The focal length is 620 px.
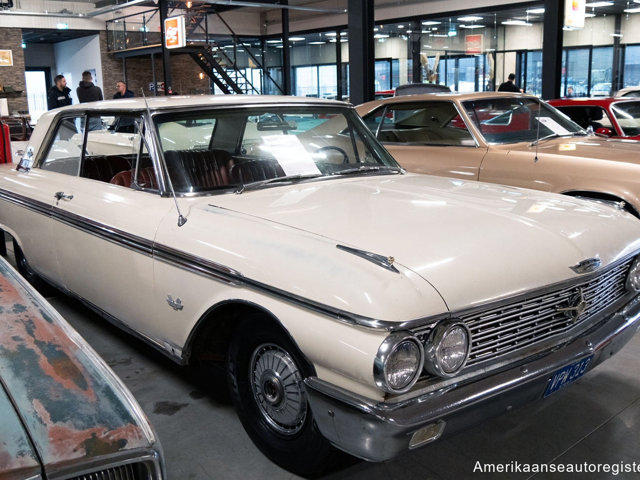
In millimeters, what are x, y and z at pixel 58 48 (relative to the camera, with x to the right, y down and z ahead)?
(-11524, -8457, 27126)

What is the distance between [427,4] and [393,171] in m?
17.4

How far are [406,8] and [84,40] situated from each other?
13.1 metres

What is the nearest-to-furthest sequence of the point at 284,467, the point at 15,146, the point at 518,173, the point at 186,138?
the point at 284,467, the point at 186,138, the point at 518,173, the point at 15,146

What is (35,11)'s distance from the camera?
21460mm

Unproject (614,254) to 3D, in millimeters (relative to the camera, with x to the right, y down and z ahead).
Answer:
(1225, 60, 2587)

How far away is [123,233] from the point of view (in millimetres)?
2978

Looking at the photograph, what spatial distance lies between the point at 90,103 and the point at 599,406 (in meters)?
3.32

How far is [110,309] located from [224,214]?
1022 millimetres

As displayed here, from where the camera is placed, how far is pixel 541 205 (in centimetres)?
287

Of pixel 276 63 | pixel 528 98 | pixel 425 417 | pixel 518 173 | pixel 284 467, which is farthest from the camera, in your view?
pixel 276 63

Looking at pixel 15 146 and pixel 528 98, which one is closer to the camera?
pixel 528 98

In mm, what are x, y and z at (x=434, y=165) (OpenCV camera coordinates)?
(1025, -668, 5577)

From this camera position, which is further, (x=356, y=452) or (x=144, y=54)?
(x=144, y=54)

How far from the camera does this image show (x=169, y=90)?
18.8 meters

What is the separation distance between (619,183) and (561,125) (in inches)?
58.1

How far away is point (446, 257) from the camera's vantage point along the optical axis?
215 centimetres

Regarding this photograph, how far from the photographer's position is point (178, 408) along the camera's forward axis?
2999 mm

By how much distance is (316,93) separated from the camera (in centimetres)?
2316

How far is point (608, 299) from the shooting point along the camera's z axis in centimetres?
272

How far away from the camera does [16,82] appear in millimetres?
22429

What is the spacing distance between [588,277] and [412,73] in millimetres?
18018
